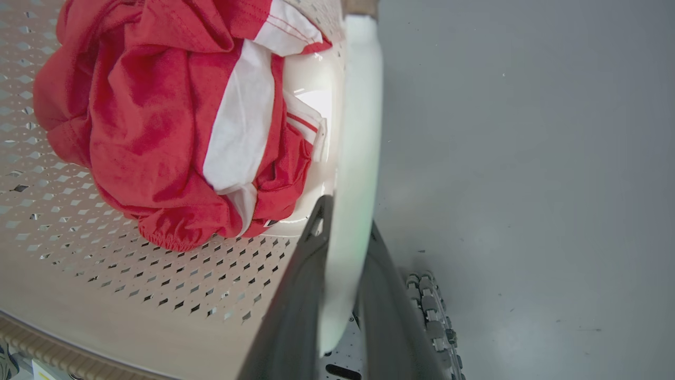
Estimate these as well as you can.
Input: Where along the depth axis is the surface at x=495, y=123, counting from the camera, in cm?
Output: About 35.5 centimeters from the camera.
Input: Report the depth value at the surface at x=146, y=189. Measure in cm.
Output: About 19.7 centimeters.
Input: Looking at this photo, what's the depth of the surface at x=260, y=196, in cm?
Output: Depth: 22.7 centimeters.
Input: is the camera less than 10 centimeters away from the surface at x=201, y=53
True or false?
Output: false
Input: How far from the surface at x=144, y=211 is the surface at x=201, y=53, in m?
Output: Just about 0.134 meters.
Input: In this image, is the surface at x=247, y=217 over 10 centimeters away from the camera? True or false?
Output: true
